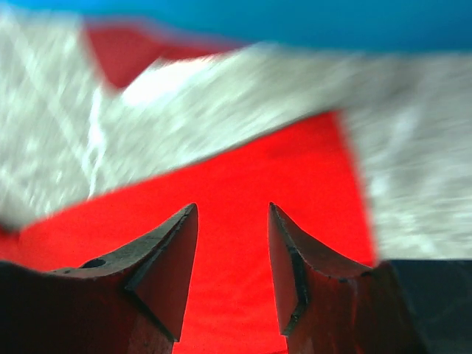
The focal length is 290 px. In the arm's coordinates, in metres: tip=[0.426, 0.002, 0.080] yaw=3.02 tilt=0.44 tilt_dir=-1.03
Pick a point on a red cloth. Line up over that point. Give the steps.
Red cloth: pixel (296, 167)
Where the gripper would land: (261, 156)
Offset right in the picture ≈ 0.025 m
Offset up in the picture ≈ -0.005 m
Picture right, in the arm's axes = (cos(yaw), sin(yaw)) = (cos(3.02), sin(3.02)) = (-0.993, 0.121)
Picture up, in the arm's axes = (-sin(yaw), cos(yaw)) = (-0.121, -0.993)
Move = offset right * picture right + offset up * picture up = 0.025 * (-0.993, 0.121) + (-0.005) * (-0.121, -0.993) = (-0.024, 0.008) m
Goal = tip + move = (0.426, 0.002) + (-0.024, 0.008) = (0.402, 0.010) m
Distance to move = sqrt((-0.024)^2 + 0.008^2) = 0.025 m
Lined up before moving (within 0.02 m)? 0.025 >= 0.02, so no
